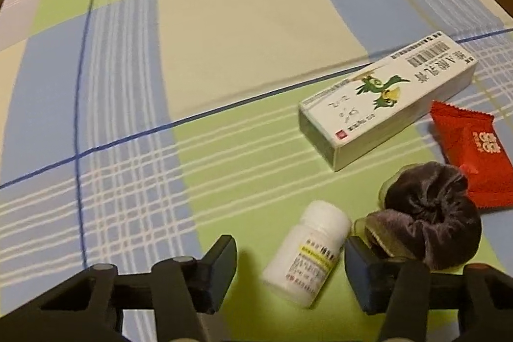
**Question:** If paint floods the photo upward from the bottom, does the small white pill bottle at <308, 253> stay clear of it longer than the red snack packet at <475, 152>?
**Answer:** no

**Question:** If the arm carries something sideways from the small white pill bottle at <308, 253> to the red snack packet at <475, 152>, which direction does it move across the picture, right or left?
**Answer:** right

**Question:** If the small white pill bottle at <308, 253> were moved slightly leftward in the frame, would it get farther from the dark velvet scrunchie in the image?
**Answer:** yes

